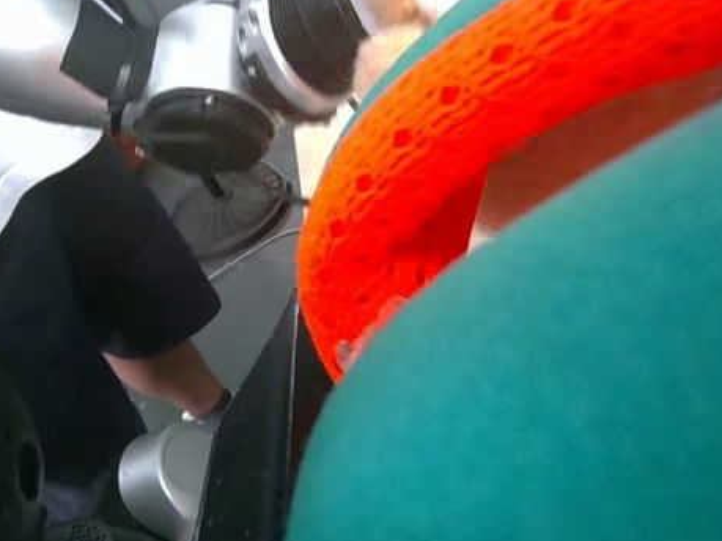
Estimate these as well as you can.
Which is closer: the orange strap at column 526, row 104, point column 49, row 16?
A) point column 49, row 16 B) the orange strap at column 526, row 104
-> B) the orange strap at column 526, row 104
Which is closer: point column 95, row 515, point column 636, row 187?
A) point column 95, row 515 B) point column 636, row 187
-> B) point column 636, row 187
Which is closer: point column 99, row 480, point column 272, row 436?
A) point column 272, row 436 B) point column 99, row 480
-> A) point column 272, row 436
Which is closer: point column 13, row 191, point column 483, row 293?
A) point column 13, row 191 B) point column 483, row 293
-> B) point column 483, row 293
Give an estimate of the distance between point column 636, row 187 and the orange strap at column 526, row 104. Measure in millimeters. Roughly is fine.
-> 13 millimeters
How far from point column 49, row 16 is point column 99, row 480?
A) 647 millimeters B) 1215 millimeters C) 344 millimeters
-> C) 344 millimeters
